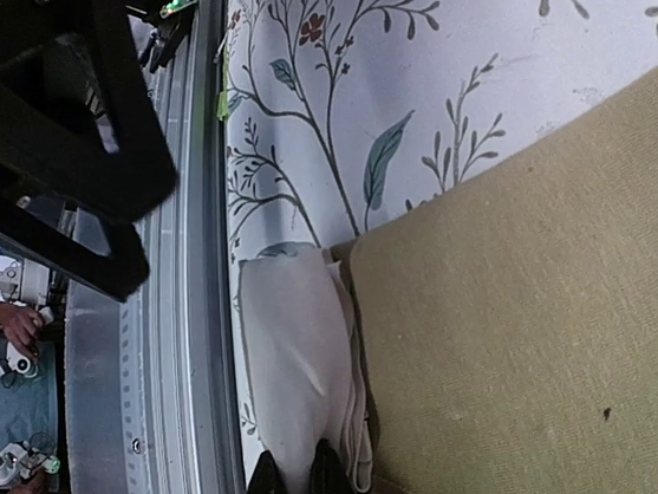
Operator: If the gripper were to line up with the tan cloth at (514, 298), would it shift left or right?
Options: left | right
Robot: right
